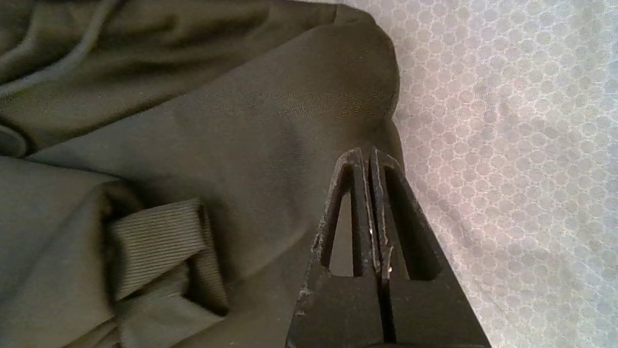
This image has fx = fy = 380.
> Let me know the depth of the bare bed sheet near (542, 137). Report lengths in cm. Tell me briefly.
Roughly 18.3 centimetres.
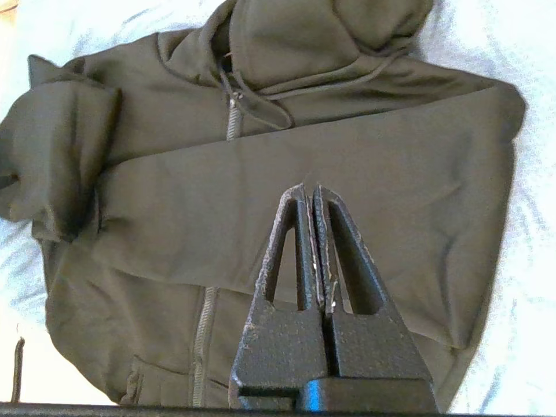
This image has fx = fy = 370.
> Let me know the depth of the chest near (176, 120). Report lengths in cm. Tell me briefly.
Roughly 45.5 centimetres.
